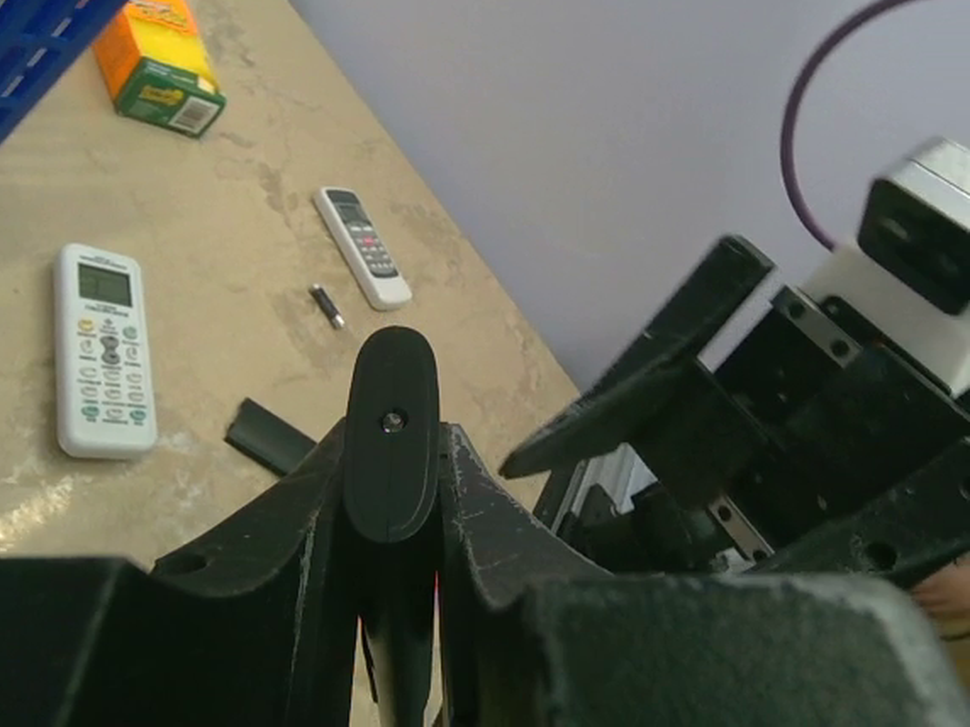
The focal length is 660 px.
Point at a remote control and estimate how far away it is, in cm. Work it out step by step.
Pixel: (343, 210)
Opposite edges: (331, 189), (396, 308)
Size in the image = sqrt((396 - 331)^2 + (308 - 189)^2) = 136 px
Actual size ≈ 13.4 cm
Distance = focal length * actual size / size in the image = 660 * 13.4 / 136 = 65.0 cm
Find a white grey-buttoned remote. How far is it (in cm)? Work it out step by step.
Pixel: (100, 336)
Opposite edges: (56, 352), (147, 350)
Size in the image = sqrt((147 - 56)^2 + (352 - 350)^2) = 91 px
Actual size ≈ 4.8 cm
Distance = focal length * actual size / size in the image = 660 * 4.8 / 91 = 34.8 cm
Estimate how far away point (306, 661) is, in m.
0.065
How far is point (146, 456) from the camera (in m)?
0.372
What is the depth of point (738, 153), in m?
0.735
